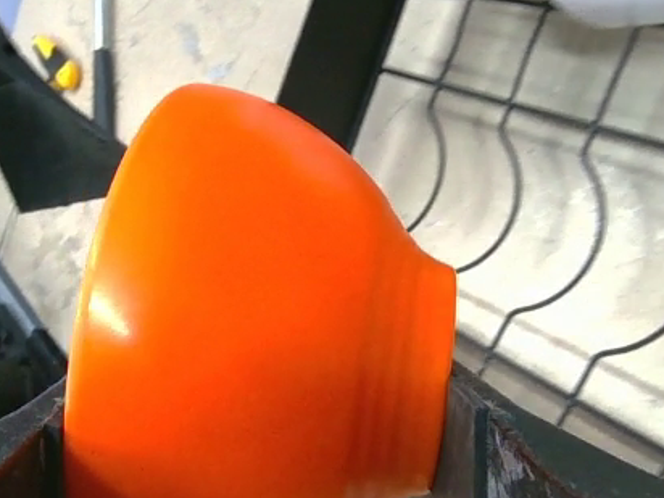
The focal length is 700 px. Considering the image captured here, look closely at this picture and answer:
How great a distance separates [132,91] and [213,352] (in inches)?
17.31

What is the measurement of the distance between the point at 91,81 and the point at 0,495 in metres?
0.515

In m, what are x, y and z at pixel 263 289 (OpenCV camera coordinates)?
(-0.011, 0.006, 0.105)

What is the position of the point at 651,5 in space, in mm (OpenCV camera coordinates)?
(89, -68, 206)

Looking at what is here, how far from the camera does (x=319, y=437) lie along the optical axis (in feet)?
0.351

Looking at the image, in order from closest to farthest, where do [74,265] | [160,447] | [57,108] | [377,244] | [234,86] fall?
[160,447]
[377,244]
[57,108]
[234,86]
[74,265]

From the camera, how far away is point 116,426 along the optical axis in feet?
0.315

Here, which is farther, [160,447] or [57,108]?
[57,108]

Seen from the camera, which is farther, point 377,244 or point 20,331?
point 20,331

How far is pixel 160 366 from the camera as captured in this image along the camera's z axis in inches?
3.82

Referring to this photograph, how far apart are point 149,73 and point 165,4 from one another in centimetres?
4.7

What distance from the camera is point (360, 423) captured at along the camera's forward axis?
112 mm

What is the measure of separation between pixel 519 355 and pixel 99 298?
0.222 m

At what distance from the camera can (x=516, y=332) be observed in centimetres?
28.9

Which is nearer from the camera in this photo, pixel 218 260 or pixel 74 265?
pixel 218 260

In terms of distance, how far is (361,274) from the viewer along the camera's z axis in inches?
4.50

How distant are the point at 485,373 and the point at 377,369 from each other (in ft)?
0.634

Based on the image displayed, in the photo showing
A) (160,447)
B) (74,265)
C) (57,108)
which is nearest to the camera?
(160,447)

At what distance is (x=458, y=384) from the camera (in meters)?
0.122

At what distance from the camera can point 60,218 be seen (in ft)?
1.837

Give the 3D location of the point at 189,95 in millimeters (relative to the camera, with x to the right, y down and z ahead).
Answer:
(-25, -26, 122)

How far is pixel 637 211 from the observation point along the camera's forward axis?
263 mm

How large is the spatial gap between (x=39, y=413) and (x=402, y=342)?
59 mm
